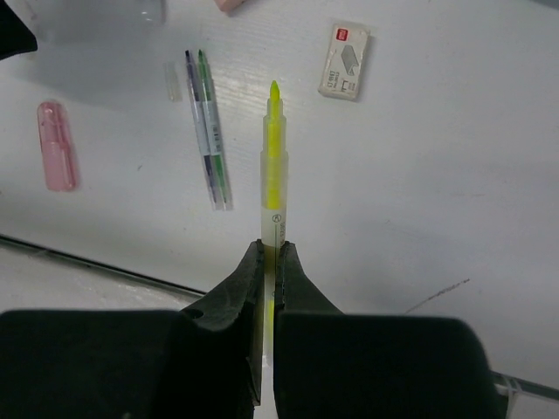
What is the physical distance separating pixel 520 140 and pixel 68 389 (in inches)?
13.60

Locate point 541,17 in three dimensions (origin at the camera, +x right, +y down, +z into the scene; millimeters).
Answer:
(201, -150, 268)

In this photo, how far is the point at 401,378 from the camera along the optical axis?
0.098 ft

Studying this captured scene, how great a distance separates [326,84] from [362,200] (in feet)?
0.351

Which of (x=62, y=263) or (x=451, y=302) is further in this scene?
(x=62, y=263)

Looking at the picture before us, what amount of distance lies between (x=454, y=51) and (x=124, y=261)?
36.7 cm

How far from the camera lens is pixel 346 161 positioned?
309 mm

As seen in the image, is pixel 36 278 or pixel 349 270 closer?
pixel 349 270

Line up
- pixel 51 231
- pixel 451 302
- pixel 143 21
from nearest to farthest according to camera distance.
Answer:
1. pixel 143 21
2. pixel 451 302
3. pixel 51 231

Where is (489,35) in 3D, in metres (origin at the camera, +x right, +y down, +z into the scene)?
(0.164, -0.139, 0.275)

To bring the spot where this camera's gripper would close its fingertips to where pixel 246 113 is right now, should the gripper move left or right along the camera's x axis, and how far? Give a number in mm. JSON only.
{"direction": "left", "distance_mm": 31}

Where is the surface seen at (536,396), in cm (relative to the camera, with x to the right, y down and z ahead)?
(24.2, 18.4, 33.0)

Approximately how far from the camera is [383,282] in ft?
1.078

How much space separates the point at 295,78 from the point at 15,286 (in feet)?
1.222

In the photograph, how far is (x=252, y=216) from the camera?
330 millimetres

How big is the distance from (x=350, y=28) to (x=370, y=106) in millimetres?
64

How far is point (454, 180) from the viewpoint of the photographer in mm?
301

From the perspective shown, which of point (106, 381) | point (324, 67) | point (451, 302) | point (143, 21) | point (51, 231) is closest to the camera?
point (106, 381)

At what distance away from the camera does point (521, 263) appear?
12.18 inches

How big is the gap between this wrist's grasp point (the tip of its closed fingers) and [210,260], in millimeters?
211

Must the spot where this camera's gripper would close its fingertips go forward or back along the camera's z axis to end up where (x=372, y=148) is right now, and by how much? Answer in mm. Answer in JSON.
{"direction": "forward", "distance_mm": 155}

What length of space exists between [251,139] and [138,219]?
0.466ft

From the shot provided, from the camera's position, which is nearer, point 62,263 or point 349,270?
point 349,270

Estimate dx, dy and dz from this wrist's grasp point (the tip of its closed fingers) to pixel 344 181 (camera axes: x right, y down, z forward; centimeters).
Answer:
(5.8, -4.3, 16.4)

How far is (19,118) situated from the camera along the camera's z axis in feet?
1.103

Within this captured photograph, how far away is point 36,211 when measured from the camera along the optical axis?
35.6cm

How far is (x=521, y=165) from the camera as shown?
292mm
